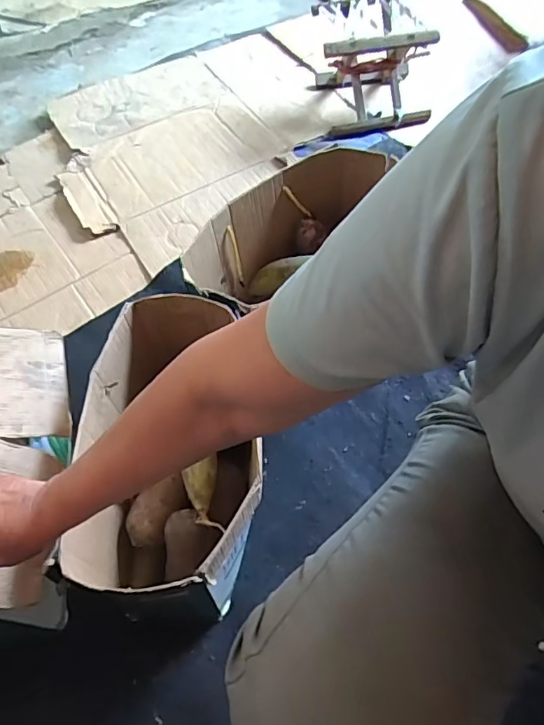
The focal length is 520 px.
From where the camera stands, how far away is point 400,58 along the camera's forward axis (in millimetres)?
1137

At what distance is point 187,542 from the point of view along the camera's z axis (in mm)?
655

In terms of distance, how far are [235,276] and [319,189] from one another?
196mm

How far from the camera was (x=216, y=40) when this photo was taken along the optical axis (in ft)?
4.75

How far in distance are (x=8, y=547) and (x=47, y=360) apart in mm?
292

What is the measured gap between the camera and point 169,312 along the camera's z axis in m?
0.70

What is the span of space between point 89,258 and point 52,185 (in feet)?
0.82

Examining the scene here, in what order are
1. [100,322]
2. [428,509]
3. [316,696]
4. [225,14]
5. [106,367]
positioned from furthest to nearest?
[225,14] → [100,322] → [106,367] → [428,509] → [316,696]

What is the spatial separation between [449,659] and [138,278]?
89.2 cm

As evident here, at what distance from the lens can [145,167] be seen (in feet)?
3.84

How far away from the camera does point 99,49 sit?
1.43m

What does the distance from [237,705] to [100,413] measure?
15.81 inches

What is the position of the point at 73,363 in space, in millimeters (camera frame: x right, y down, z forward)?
(-351, 2, 913)

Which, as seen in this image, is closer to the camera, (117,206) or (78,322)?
(78,322)

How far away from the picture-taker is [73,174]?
1186 mm

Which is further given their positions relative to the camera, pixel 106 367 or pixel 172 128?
pixel 172 128

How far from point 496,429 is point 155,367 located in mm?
538

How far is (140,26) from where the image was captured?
1492 millimetres

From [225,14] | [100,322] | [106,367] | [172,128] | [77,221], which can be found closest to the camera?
[106,367]

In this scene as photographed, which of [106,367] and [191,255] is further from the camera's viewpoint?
[191,255]

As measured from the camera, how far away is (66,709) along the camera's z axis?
653 mm

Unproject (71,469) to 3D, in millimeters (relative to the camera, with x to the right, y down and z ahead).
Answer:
(-173, 92, 445)

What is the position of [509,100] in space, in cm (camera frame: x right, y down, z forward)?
(8.7, -9.6, 19.0)
